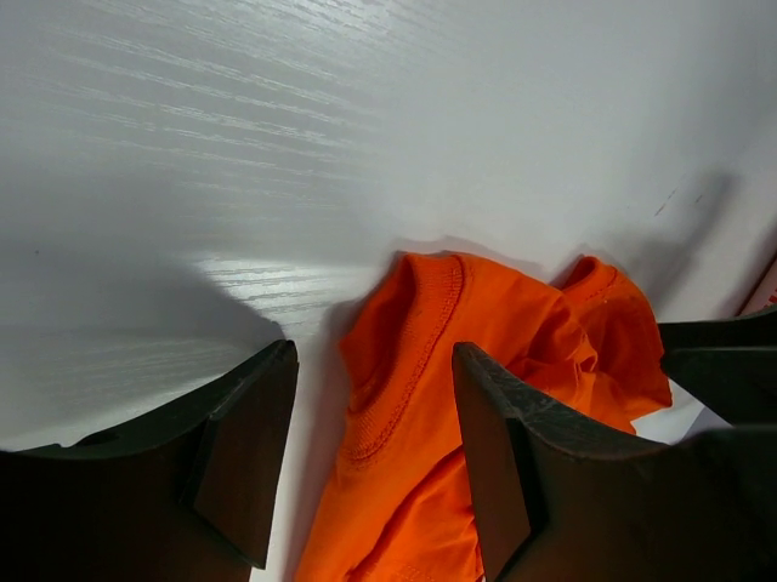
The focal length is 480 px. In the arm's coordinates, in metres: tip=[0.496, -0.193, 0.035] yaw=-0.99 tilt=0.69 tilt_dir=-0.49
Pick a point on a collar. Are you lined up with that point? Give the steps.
Collar: pixel (407, 365)
Spot straight below the gripper: (353, 331)
Offset right in the image ≈ 0.014 m
Offset up in the image ≈ -0.014 m
Image right, in the arm's axes = (cos(yaw), sin(yaw)) = (cos(-0.99), sin(-0.99)) = (0.549, -0.836)
Image up, in the arm's axes = (-sin(yaw), cos(yaw)) = (0.836, 0.549)
Move = offset right * image right + offset up * image up = 0.014 * (0.549, -0.836) + (-0.014) * (0.836, 0.549) = (-0.004, -0.019) m
Goal = tip + move = (0.496, -0.193) + (-0.004, -0.019) = (0.492, -0.212) m
Length of the move = sqrt((-0.004)^2 + (-0.019)^2) = 0.019 m
Lined up (within 0.02 m)? 0.019 < 0.02, so yes
